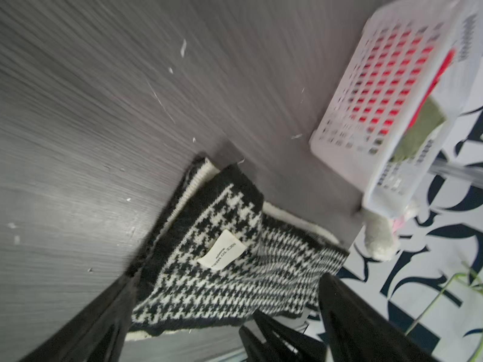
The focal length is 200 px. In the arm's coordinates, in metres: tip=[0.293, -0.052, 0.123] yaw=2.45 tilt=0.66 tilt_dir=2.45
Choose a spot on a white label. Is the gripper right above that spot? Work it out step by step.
White label: at (227, 249)
Where the gripper would land: (143, 191)
Error right in the image ≈ 0.076 m
Error up in the image ≈ -0.094 m
Image right, in the arm's axes = (cos(yaw), sin(yaw)) = (cos(2.45), sin(2.45)) = (-0.770, 0.638)
Image up, in the arm's axes = (-sin(yaw), cos(yaw)) = (-0.638, -0.770)
Move = error right * image right + error up * image up = 0.076 * (-0.770, 0.638) + (-0.094) * (-0.638, -0.770) = (0.001, 0.121) m
New position = tip + move = (0.293, -0.052) + (0.001, 0.121) = (0.294, 0.069) m
Distance to move = sqrt(0.001^2 + 0.121^2) = 0.121 m
Lined up (within 0.02 m)? 0.121 >= 0.02, so no
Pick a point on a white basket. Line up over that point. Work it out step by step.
White basket: at (412, 32)
Where the gripper would land: (143, 191)
Error right in the image ≈ 0.285 m
Error up in the image ≈ 0.119 m
Image right, in the arm's axes = (cos(yaw), sin(yaw)) = (cos(2.45), sin(2.45)) = (-0.770, 0.638)
Image up, in the arm's axes = (-sin(yaw), cos(yaw)) = (-0.638, -0.770)
Move = error right * image right + error up * image up = 0.285 * (-0.770, 0.638) + 0.119 * (-0.638, -0.770) = (-0.295, 0.090) m
New position = tip + move = (0.293, -0.052) + (-0.295, 0.090) = (-0.002, 0.038) m
Distance to move = sqrt((-0.295)^2 + 0.090^2) = 0.308 m
Lined up to begin with (within 0.02 m)? 0.308 >= 0.02, so no
